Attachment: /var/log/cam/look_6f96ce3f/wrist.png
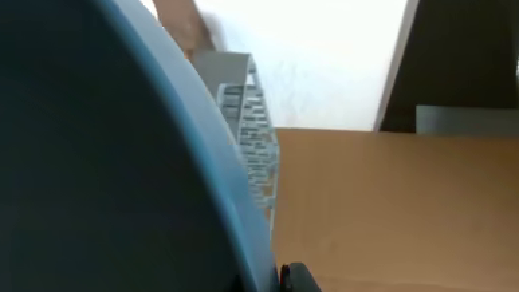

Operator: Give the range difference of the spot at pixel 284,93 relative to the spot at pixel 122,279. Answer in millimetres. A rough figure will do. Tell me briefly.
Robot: Around 947 mm deeper.
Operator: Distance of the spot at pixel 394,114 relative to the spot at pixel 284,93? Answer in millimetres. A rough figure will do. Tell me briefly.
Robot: Around 410 mm.
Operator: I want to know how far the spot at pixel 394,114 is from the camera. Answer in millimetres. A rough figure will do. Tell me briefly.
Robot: Its depth is about 1289 mm.
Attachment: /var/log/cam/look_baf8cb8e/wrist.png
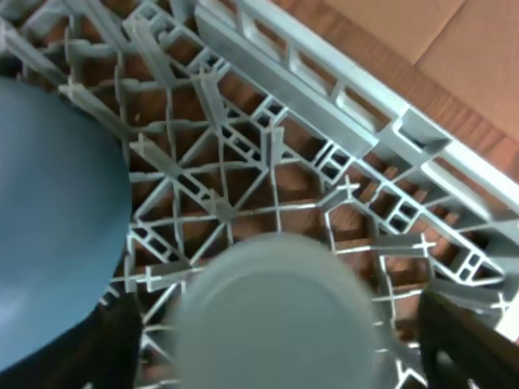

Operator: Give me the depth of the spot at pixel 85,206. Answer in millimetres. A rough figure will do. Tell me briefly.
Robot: Close to 186 mm.
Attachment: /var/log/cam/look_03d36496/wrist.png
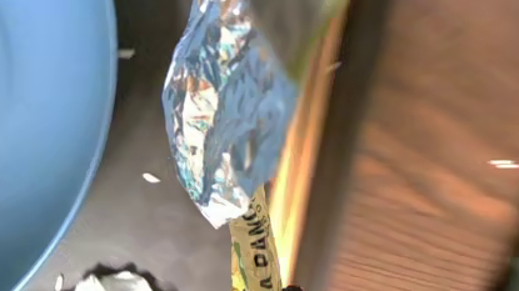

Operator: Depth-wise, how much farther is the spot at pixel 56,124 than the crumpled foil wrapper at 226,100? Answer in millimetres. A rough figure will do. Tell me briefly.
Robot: The spot at pixel 56,124 is 77 mm farther back.
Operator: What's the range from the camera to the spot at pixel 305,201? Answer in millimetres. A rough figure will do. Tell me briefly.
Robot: It's about 186 mm away.
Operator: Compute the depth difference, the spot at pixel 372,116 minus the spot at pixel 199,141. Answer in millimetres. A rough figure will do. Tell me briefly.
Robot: 122 mm farther.
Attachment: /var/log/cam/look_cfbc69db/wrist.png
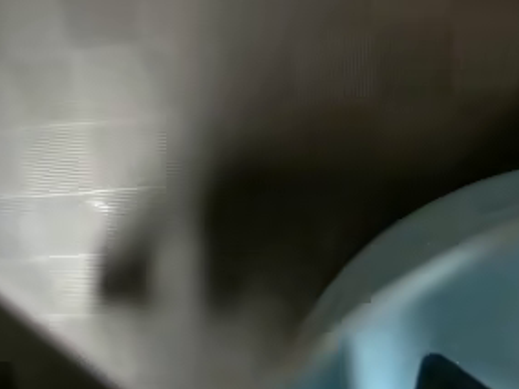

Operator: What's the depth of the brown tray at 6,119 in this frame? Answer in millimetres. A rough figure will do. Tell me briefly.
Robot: Somewhere near 108 mm.
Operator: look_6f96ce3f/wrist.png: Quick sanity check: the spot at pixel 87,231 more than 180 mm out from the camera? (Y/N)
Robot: N
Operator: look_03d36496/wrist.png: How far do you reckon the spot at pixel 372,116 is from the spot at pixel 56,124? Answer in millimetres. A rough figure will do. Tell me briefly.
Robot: Estimated: 140 mm.
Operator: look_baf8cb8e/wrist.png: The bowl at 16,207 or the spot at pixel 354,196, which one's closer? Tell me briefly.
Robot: Closer: the bowl at 16,207
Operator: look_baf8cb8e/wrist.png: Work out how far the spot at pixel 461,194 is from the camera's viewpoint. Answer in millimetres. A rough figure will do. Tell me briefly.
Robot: 223 mm.
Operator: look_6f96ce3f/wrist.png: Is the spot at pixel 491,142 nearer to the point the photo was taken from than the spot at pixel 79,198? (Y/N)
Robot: N
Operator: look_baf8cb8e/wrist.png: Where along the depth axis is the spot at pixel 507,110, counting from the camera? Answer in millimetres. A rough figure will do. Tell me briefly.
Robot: I'd say 279 mm.
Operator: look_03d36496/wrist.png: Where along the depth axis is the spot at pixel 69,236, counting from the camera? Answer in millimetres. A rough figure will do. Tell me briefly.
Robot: Depth: 166 mm.
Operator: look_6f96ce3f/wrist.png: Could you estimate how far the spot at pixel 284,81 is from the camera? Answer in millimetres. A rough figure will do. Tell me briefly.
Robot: The spot at pixel 284,81 sits about 1002 mm away.
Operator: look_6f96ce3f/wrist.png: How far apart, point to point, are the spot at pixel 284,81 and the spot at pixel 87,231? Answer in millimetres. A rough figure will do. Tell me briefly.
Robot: Around 900 mm.
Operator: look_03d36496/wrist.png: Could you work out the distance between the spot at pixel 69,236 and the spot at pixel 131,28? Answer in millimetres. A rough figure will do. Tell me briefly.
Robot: approx 90 mm
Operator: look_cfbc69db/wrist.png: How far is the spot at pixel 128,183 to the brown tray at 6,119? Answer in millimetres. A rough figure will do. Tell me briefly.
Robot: Approximately 26 mm.
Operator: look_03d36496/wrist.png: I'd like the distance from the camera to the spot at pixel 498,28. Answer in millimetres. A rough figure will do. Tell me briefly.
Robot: Approximately 218 mm.
